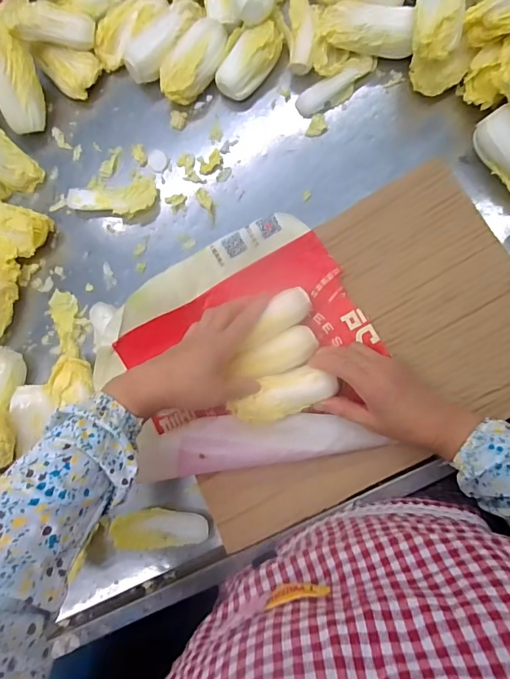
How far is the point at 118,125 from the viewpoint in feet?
1.841

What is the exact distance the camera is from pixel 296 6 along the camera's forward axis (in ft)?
1.638

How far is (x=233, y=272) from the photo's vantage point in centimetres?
48.4

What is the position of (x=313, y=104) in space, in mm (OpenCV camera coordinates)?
(71, -286, 513)

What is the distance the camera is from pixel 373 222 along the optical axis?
470mm

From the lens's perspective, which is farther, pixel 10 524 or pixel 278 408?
pixel 278 408

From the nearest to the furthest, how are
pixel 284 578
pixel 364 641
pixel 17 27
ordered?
pixel 364 641 → pixel 284 578 → pixel 17 27

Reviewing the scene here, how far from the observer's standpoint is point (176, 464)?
430 mm

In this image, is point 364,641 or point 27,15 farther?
point 27,15

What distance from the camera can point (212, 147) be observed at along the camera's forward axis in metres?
0.535

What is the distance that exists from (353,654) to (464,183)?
49.0cm

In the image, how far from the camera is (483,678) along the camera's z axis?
0.175m

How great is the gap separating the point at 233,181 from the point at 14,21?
320 millimetres

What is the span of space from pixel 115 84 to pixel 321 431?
0.528m

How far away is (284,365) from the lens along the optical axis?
0.438 m

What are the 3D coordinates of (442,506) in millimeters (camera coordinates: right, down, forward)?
(173, 154, 389)

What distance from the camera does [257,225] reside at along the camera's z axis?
477mm

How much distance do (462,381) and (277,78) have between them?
43.1 cm

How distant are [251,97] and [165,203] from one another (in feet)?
0.574

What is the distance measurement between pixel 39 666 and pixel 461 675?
0.784ft

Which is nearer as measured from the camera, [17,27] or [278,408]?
[278,408]

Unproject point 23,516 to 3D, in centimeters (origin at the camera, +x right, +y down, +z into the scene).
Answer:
(-16.0, 12.2, 29.0)

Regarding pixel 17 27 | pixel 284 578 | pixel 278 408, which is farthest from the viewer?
pixel 17 27
